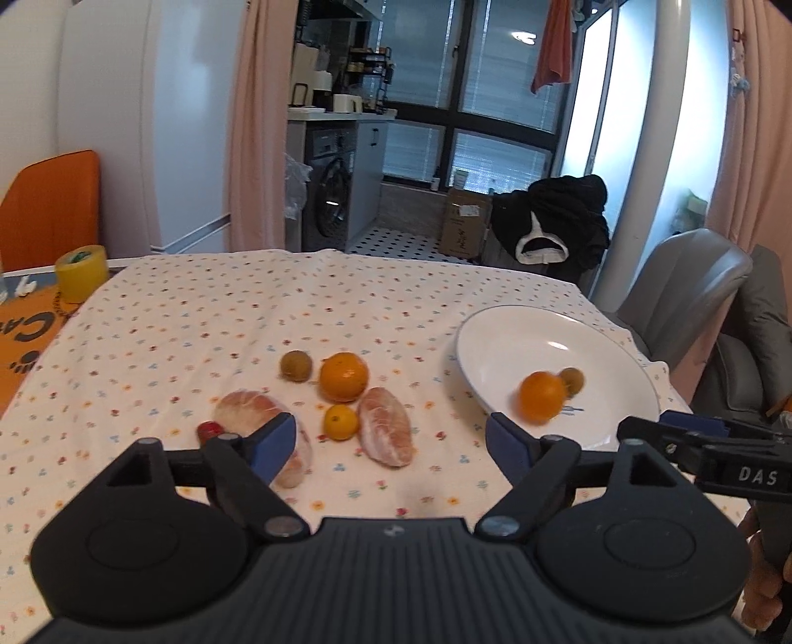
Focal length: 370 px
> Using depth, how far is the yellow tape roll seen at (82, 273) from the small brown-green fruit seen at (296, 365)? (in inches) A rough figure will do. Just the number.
13
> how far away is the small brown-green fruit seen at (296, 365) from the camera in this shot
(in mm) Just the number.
296
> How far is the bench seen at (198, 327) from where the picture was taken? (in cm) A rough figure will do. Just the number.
34
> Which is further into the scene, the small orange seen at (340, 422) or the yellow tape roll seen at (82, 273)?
yellow tape roll
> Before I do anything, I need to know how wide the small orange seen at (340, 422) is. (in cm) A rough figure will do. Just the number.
3
